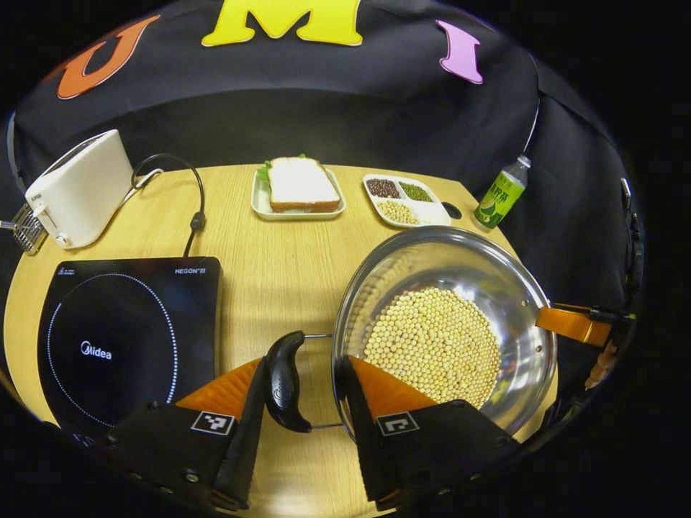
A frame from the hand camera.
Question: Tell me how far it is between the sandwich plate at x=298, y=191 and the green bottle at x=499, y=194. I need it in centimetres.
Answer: 38.3 cm

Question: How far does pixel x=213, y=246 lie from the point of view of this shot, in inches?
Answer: 11.0 in

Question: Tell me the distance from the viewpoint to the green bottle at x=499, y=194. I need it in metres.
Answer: 0.363 m

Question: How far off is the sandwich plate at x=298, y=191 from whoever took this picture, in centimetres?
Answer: 34.0 cm

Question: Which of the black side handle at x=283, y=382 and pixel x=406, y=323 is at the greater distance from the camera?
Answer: pixel x=406, y=323

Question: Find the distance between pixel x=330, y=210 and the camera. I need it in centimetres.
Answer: 35.6 cm

